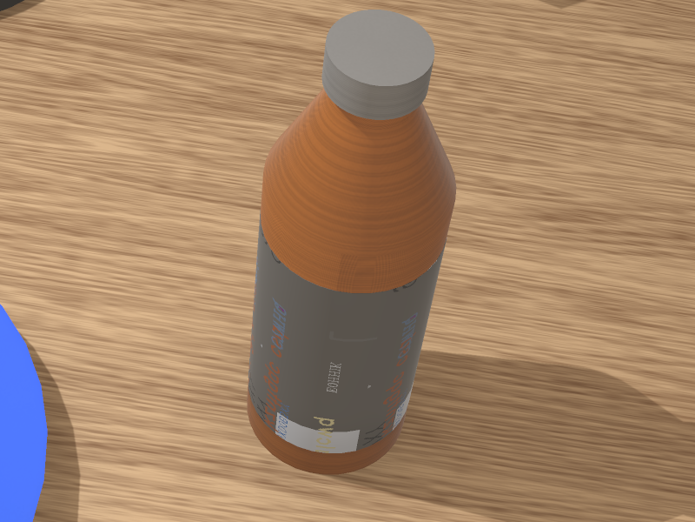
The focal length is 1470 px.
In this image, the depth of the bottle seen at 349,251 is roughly 42.6 cm.
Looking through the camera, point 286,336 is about 46.9 cm away.
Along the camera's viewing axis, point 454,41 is 67.0 cm out.
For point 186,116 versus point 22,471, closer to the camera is point 22,471.
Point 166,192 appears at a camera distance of 59.9 cm.
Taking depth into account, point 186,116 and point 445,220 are 21.9 cm apart.
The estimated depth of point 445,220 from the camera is 43.7 cm.
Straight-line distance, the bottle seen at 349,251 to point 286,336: 5.5 cm.
